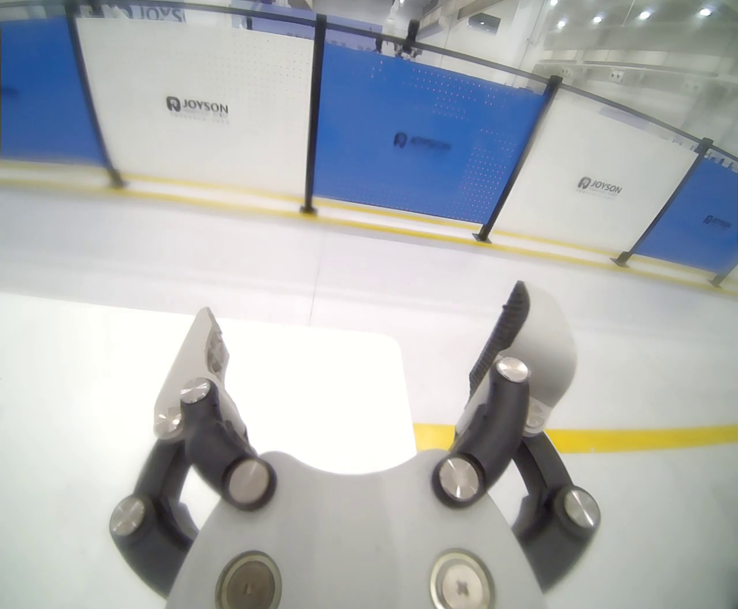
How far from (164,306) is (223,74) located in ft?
4.68

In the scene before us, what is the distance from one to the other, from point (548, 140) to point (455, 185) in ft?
2.30

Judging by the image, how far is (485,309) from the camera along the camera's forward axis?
5.219 feet

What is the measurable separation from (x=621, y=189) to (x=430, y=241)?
1.66 metres

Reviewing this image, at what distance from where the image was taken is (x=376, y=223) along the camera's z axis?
2.09m

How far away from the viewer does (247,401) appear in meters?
0.38

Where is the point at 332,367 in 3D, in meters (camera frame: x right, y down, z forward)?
(-0.047, 0.117, 0.438)

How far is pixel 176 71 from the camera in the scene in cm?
157.4

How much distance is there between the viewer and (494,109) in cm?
174.3

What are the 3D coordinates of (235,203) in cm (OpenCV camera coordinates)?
(-91.2, -64.1, 198.1)

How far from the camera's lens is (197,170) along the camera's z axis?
1.97 metres

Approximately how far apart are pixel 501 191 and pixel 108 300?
2.54 m

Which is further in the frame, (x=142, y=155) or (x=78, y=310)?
(x=142, y=155)

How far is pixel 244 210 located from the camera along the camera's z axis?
6.333ft

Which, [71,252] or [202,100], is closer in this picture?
[71,252]

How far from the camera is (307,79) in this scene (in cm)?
163.0

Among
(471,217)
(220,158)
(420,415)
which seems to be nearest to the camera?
(420,415)

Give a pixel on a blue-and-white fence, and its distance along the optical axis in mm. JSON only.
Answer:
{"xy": [404, 143], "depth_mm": 1868}
